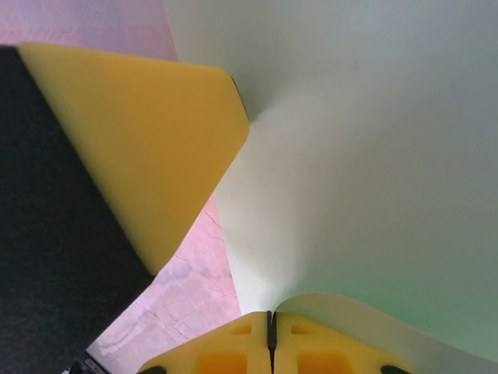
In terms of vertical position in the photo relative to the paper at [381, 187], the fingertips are further down.
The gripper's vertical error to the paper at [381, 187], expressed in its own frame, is 44 millimeters up.
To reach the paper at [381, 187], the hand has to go right.
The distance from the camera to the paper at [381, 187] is 72 millimeters.
